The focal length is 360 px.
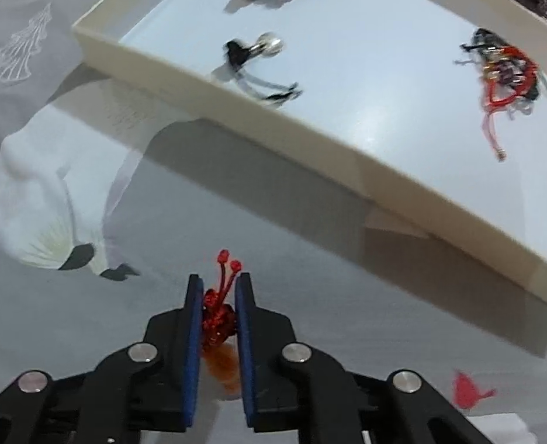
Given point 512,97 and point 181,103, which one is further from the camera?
point 512,97

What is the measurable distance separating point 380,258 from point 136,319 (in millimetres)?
113

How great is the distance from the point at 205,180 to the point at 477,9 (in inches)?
10.95

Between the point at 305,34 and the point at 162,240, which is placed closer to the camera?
the point at 162,240

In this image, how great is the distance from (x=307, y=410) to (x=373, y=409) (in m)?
0.01

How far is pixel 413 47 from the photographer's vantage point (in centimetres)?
21.8

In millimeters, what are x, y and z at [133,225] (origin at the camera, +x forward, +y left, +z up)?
(156, 64, -2)

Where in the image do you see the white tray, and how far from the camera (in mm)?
[332,151], 153 mm

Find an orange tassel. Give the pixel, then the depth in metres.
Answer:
[218, 325], 0.112 metres

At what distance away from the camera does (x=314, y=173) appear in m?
0.17

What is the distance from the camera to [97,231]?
15.3 cm

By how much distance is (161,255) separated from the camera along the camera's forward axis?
0.502ft

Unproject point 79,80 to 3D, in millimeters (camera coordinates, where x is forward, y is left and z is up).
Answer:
(181, 115, 85)

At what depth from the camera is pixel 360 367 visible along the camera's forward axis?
146mm

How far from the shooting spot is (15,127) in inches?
6.54

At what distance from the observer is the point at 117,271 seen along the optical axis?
0.486ft

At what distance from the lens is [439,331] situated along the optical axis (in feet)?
0.51

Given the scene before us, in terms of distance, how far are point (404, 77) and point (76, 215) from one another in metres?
0.21

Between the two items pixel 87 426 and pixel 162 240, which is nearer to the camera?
pixel 87 426
